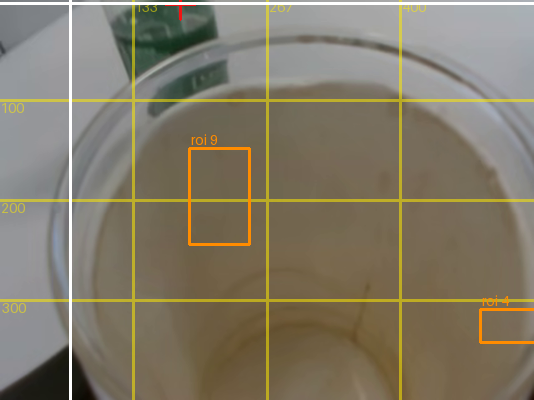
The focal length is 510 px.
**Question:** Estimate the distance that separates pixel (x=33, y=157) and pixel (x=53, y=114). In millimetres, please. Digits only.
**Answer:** 65

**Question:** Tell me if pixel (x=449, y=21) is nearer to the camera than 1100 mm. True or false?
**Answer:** true

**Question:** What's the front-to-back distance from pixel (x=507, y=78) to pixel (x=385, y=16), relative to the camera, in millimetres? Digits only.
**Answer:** 125

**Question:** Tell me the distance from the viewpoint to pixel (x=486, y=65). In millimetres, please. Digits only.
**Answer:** 405

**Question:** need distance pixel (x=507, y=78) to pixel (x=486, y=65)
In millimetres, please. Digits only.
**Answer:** 26

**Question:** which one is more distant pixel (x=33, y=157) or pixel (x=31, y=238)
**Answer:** pixel (x=33, y=157)

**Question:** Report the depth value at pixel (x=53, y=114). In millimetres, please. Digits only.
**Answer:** 412

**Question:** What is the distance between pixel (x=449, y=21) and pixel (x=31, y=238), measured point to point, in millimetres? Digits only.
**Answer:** 409

